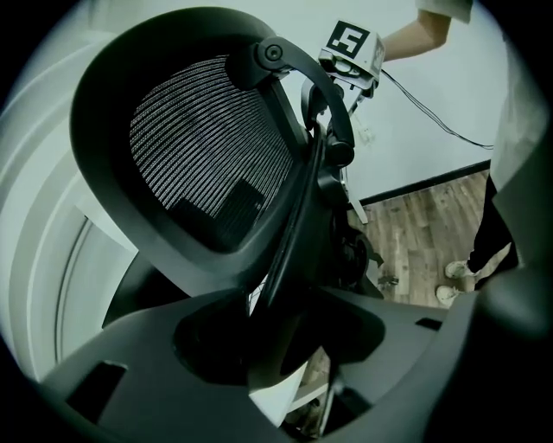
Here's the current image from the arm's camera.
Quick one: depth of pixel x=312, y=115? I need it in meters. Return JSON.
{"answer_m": 0.207}
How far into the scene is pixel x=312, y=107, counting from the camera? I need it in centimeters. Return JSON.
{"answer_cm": 19.6}
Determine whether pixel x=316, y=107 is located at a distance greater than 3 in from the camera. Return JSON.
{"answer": true}
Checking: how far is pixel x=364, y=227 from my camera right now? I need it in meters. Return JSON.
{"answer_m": 1.015}
